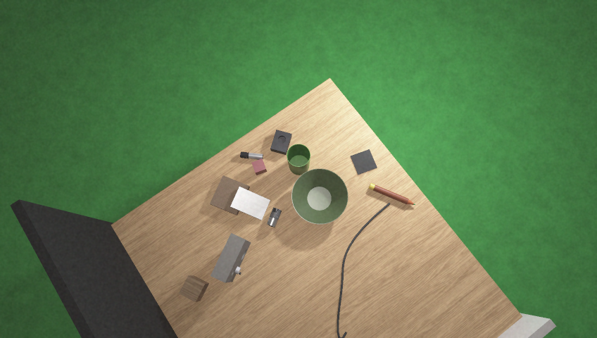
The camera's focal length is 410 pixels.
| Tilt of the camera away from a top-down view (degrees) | 14° |
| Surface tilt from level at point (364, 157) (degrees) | 0° |
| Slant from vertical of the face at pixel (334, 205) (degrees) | 48° |
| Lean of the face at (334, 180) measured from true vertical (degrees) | 46° |
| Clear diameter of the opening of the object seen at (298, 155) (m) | 0.061 m |
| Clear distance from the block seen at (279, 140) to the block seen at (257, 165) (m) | 0.039 m |
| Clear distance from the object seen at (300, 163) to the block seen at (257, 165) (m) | 0.065 m |
